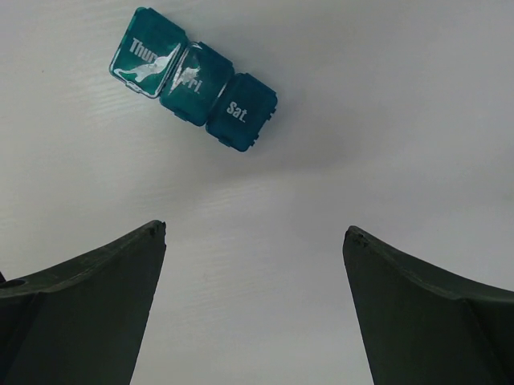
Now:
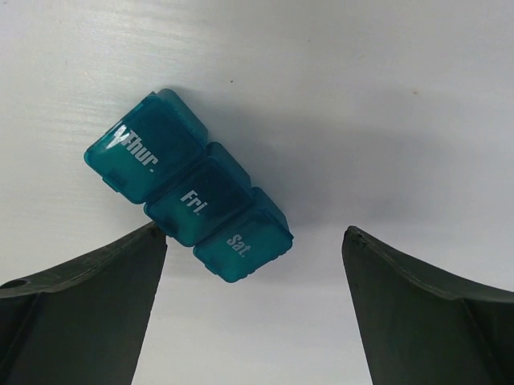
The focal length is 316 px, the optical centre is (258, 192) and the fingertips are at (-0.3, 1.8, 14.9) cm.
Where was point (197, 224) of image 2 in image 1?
[201, 102]
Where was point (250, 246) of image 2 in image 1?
[246, 110]
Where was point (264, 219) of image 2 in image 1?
[249, 82]
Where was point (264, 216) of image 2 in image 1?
[247, 79]
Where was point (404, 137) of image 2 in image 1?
out of view
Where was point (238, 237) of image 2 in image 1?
[233, 103]
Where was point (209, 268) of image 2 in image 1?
[222, 142]
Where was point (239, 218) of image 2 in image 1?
[229, 88]
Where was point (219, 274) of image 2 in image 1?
[232, 145]
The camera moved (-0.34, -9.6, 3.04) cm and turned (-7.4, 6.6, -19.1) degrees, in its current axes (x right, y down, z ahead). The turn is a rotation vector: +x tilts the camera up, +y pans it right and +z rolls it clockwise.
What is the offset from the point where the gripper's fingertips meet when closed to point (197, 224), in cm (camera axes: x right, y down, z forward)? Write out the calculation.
In image 1: (201, 102)
Lens distortion: small
Without the rotation = (201, 102) rotated by (7.4, -6.6, 19.1) degrees = (202, 33)
Disparity in y = 33 - 224 = -191 px
Pixels from centre = 33 - 192 = -159 px
Depth = (focal length * move down - pixels from centre * move ahead) / disparity = (316 * (-9.6) - (-159) * 3.04) / (-191) = (-3033.6 - (-483.36)) / (-191) = -2550.24 / (-191) = 13.4 cm
Right of the camera = (x - centre x) * depth / focal length = (197 - 258) * 13.4 / 316 = -2.6 cm
Down from the camera = (y - centre y) * depth / focal length = (224 - 192) * 13.4 / 316 = 1.4 cm
From the fingertips = (right, down, depth) - fingertips = (-2.6, 1.4, 13.4) - (-0.3, 1.8, 14.9) = (-2.3, -0.4, -1.5) cm
Between the fingers? maybe
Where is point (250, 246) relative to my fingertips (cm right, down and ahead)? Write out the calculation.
In image 1: (246, 110)
Lens distortion: small
Without the rotation = (246, 110) rotated by (7.4, -6.6, 19.1) degrees = (245, 59)
Disparity in y = 59 - 246 = -187 px
Pixels from centre = 59 - 192 = -133 px
Depth = (focal length * move down - pixels from centre * move ahead) / disparity = (316 * (-9.6) - (-133) * 3.04) / (-187) = (-3033.6 - (-404.32)) / (-187) = -2629.28 / (-187) = 14.1 cm
Right of the camera = (x - centre x) * depth / focal length = (250 - 258) * 14.1 / 316 = -0.4 cm
Down from the camera = (y - centre y) * depth / focal length = (246 - 192) * 14.1 / 316 = 2.4 cm
From the fingertips = (right, down, depth) - fingertips = (-0.4, 2.4, 14.1) - (-0.3, 1.8, 14.9) = (-0.1, 0.6, -0.8) cm
Between the fingers? yes
